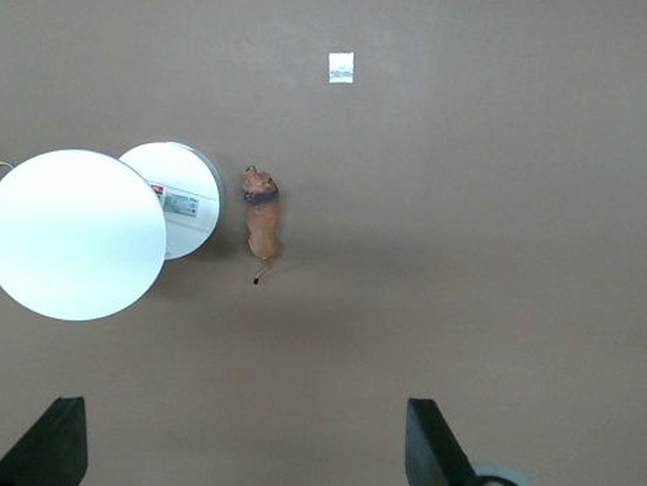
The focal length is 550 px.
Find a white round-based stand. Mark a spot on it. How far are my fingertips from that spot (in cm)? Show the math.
Where the fingertips would meet: pixel (248, 411), depth: about 16.4 cm
White round-based stand: pixel (73, 224), depth: about 35.7 cm
Ahead = object depth - fingertip depth = 35.7 - 16.4 = 19.3 cm
Right of the fingertips: about -12.7 cm
Down from the fingertips: about -5.0 cm
Total distance = sqrt(ahead^2 + right^2 + down^2) = sqrt(19.3^2 + (-12.7)^2 + (-5.0)^2) = 23.6 cm
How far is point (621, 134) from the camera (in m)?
0.549
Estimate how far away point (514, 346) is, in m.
0.583
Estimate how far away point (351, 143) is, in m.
0.558
